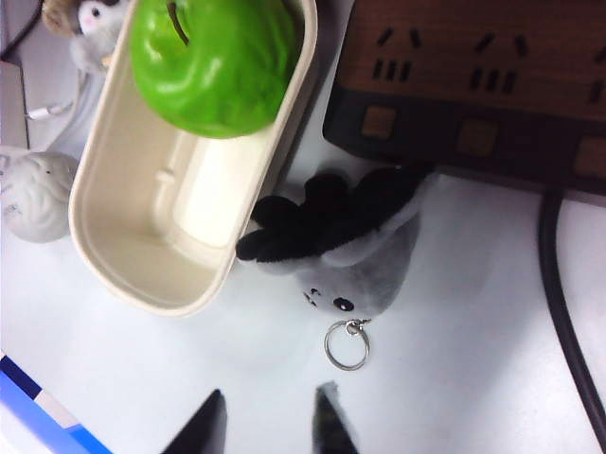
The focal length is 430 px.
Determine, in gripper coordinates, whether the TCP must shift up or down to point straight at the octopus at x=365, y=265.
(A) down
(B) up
(A)
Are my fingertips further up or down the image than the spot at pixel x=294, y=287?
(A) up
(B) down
(B)
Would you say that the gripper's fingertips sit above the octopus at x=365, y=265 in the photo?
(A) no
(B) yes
(A)
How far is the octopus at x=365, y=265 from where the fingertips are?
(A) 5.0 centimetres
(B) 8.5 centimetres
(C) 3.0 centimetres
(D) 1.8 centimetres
(B)
